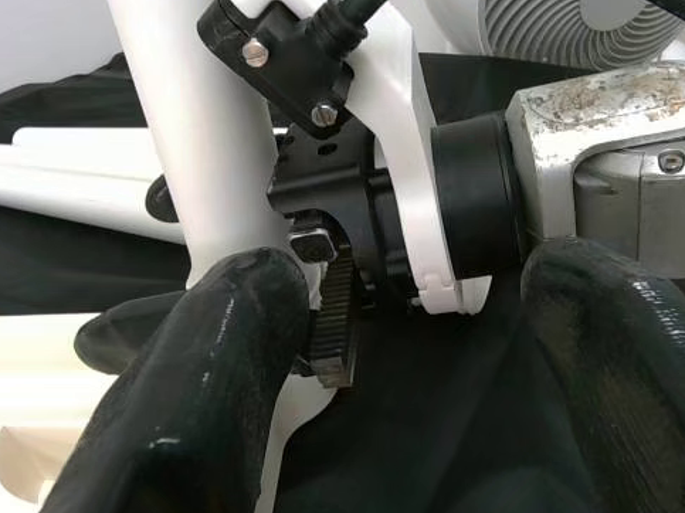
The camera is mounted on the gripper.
Now find how far pixel (624, 121) is from pixel (443, 277). Give it in centimeters. Roughly is fine. Tell me briefly. 6 centimeters
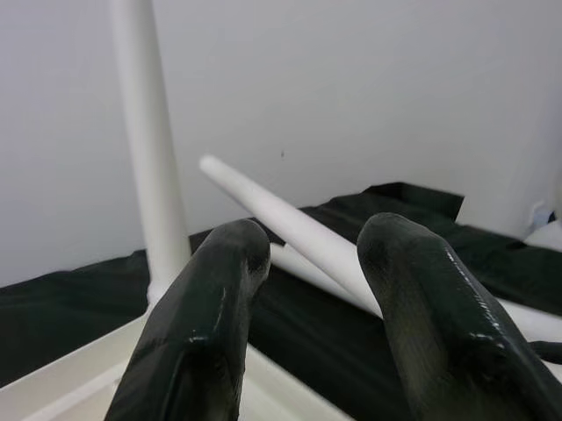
Now find how far pixel (164, 305) is from pixel (264, 113). Give it in centimeters. Roughly is fine. Tell me briefly. 47 centimeters
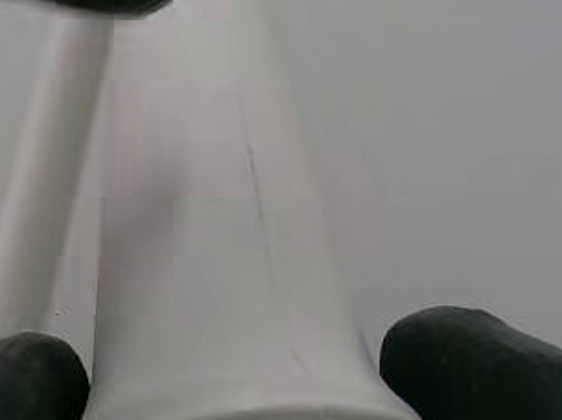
Now find how far pixel (207, 124) is from pixel (328, 326). Give it in centimeters. Roughly is fine. Tell me briefly. 3 centimeters
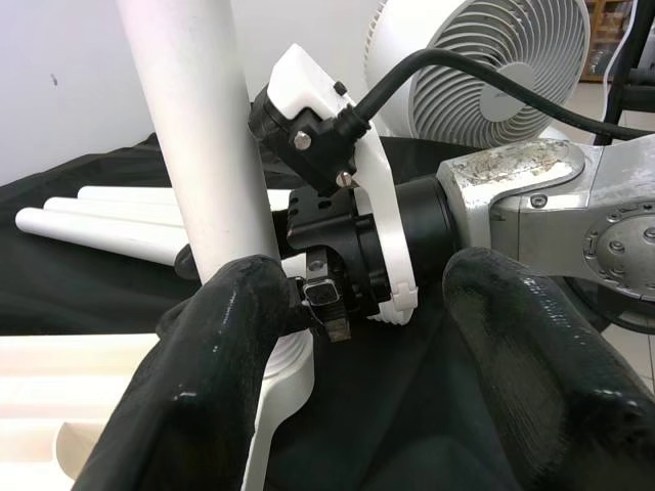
Now find how far pixel (438, 27) is from pixel (568, 317). Give it in centimeters. Roughly is fine. Tell me briefly. 44 centimeters
